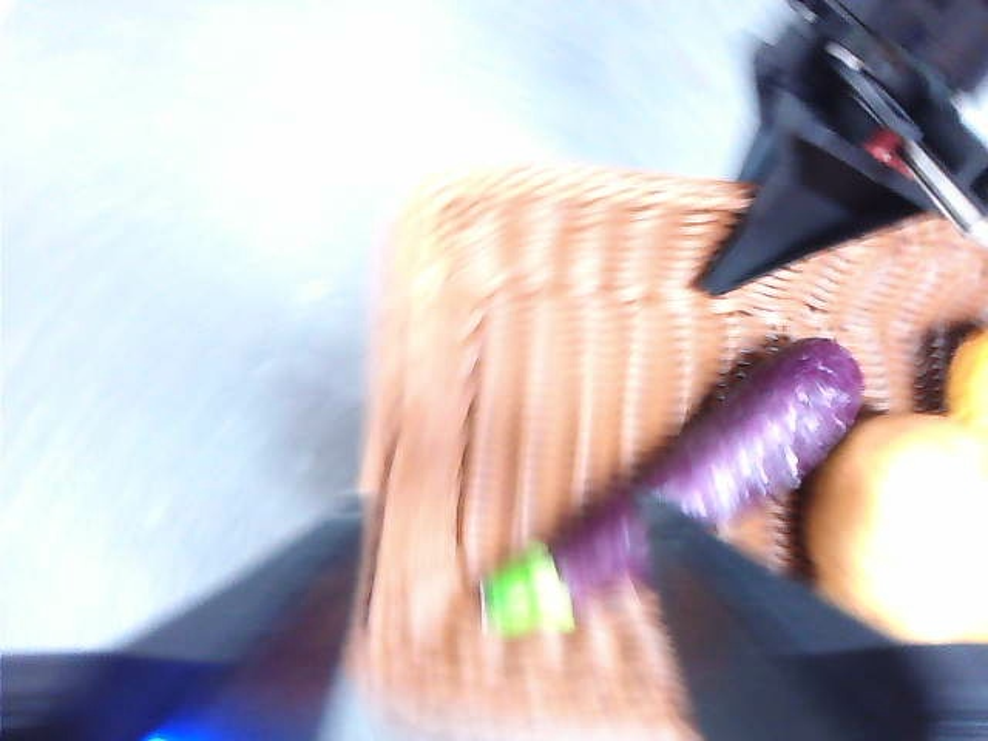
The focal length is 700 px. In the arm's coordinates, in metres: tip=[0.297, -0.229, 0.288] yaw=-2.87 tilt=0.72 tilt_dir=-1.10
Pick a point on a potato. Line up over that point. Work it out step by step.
Potato: at (896, 527)
Where the gripper would land: (591, 584)
Error right in the image ~ 0.122 m
Error up in the image ~ 0.015 m
Image right, in the arm's axes = (cos(yaw), sin(yaw)) = (cos(-2.87), sin(-2.87)) = (-0.963, -0.268)
Image up, in the arm's axes = (-sin(yaw), cos(yaw)) = (0.268, -0.963)
Move = error right * image right + error up * image up = 0.122 * (-0.963, -0.268) + 0.015 * (0.268, -0.963) = (-0.113, -0.047) m
Target = tip + move = (0.297, -0.229) + (-0.113, -0.047) = (0.184, -0.276) m
Distance to move = sqrt((-0.113)**2 + (-0.047)**2) = 0.122 m
Already lined up (within 0.02 m)? 0.122 >= 0.02, so no
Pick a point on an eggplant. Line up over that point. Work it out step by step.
Eggplant: at (741, 448)
Where the gripper would land: (591, 584)
Error right in the image ~ 0.066 m
Error up in the image ~ 0.043 m
Image right, in the arm's axes = (cos(yaw), sin(yaw)) = (cos(-2.87), sin(-2.87)) = (-0.963, -0.268)
Image up, in the arm's axes = (-sin(yaw), cos(yaw)) = (0.268, -0.963)
Move = error right * image right + error up * image up = 0.066 * (-0.963, -0.268) + 0.043 * (0.268, -0.963) = (-0.052, -0.059) m
Target = tip + move = (0.297, -0.229) + (-0.052, -0.059) = (0.245, -0.288) m
Distance to move = sqrt((-0.052)**2 + (-0.059)**2) = 0.079 m
Already lined up (within 0.02 m)? 0.079 >= 0.02, so no
